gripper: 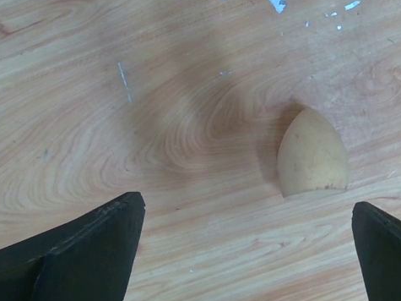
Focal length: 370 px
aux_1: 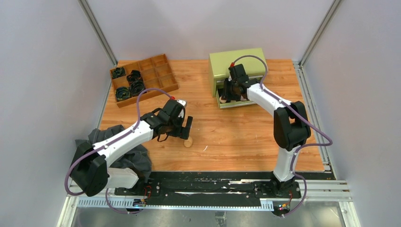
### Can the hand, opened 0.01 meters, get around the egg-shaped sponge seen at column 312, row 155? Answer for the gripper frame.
No

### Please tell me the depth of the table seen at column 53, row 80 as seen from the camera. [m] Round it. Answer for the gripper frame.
Roughly 0.20 meters

